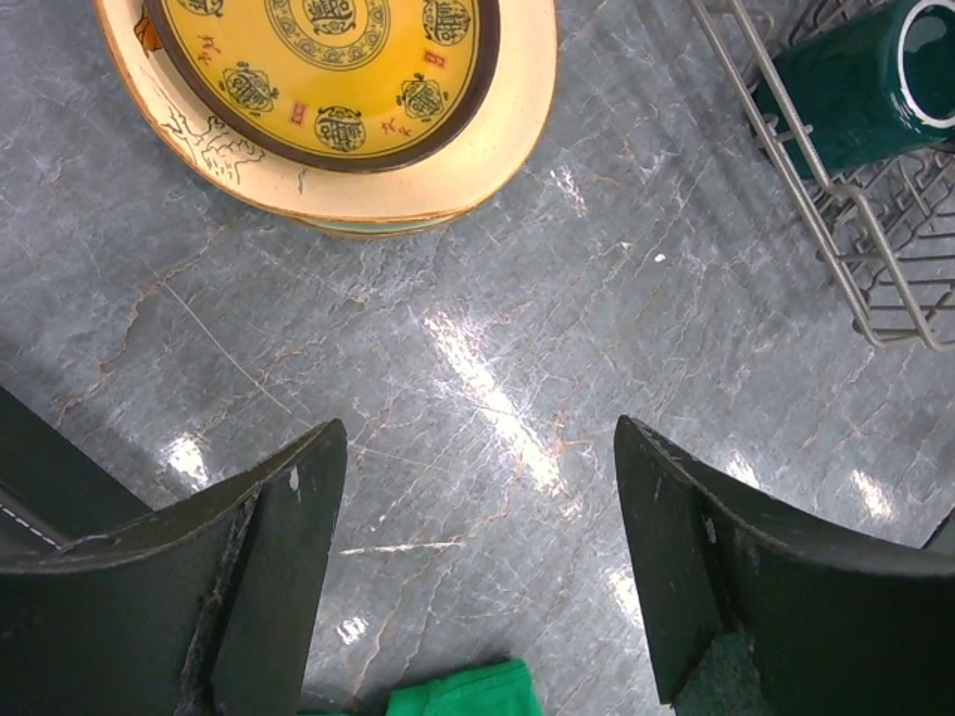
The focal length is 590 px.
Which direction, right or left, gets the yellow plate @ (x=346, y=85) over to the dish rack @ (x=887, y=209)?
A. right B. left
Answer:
A. right
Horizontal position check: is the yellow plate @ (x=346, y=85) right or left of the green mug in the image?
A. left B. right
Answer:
A. left
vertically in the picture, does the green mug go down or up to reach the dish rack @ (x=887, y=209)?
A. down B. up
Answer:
A. down
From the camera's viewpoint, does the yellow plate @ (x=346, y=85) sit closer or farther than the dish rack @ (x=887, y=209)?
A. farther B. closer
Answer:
B. closer
